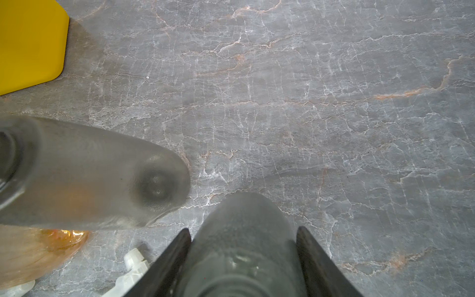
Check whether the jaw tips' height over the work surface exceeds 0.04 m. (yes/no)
Yes.
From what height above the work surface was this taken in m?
About 0.198 m.
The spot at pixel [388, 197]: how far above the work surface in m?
About 0.000 m.
